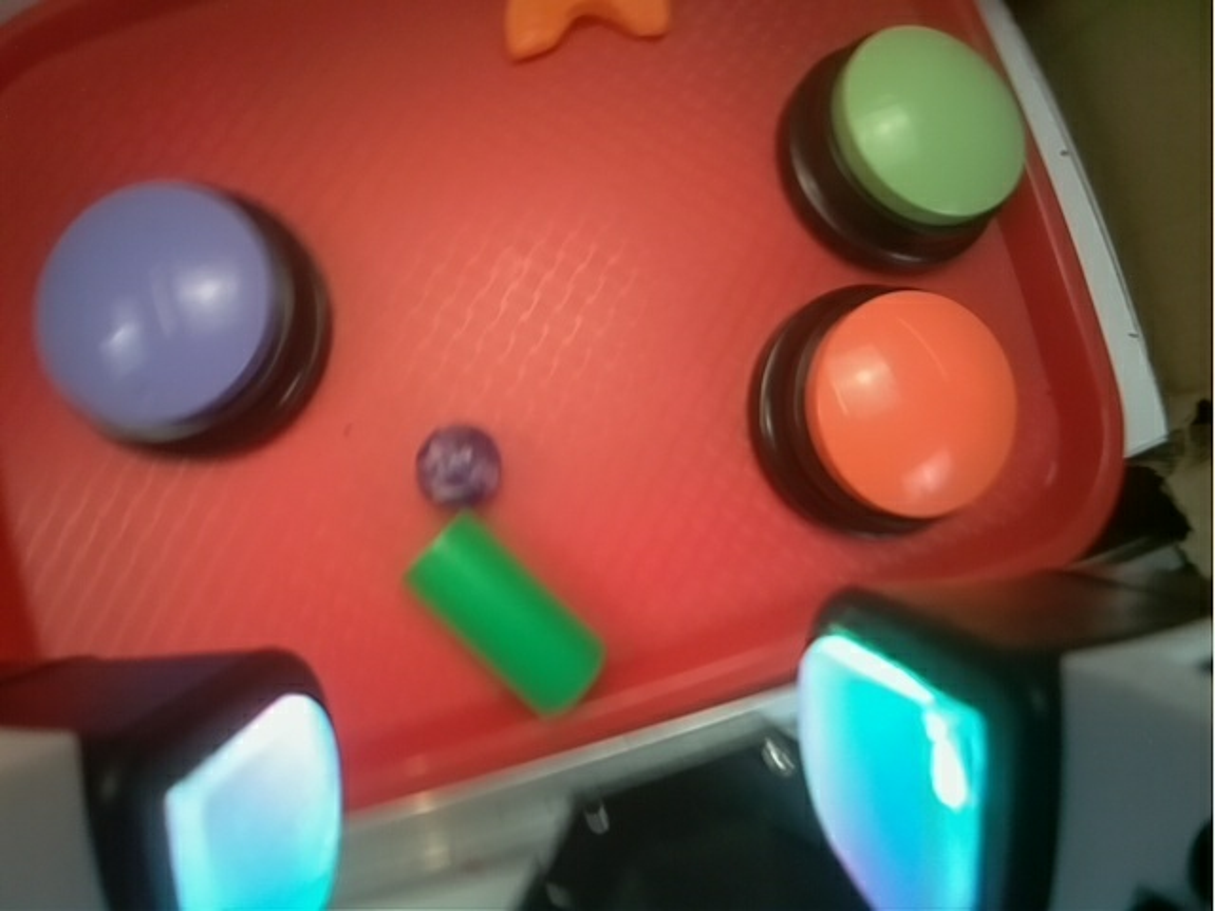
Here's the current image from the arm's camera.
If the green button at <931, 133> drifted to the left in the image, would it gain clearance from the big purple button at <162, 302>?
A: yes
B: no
B
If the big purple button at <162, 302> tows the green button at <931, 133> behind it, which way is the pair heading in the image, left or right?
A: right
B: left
B
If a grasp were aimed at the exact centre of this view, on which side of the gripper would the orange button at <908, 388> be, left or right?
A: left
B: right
B
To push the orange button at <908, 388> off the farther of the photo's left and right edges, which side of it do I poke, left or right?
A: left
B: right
B
